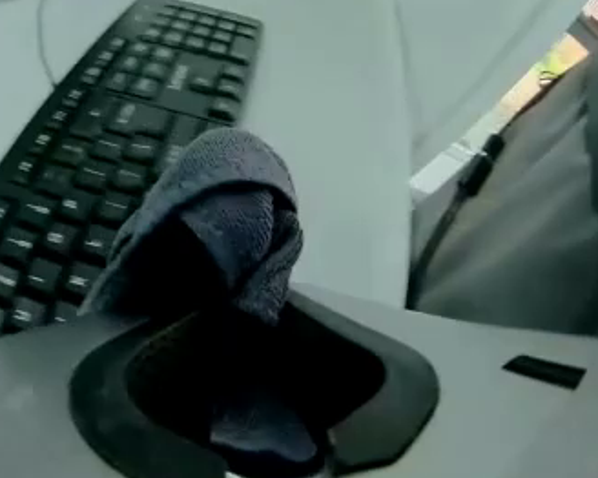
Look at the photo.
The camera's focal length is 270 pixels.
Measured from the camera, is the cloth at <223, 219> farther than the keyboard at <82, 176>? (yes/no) no
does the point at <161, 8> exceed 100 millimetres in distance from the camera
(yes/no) yes
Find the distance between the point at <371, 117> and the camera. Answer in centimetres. 23
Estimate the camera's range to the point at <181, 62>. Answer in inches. 6
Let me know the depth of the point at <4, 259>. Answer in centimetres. 9
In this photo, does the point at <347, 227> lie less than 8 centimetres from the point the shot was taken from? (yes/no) no
